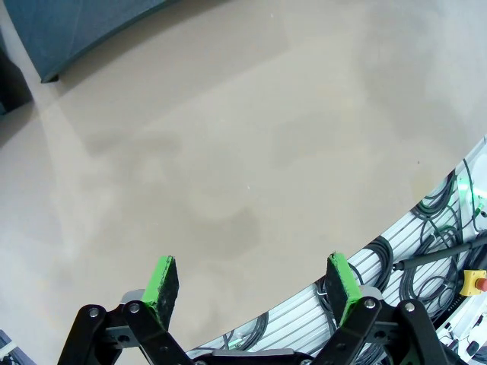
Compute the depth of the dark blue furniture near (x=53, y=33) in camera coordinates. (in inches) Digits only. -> 5.4
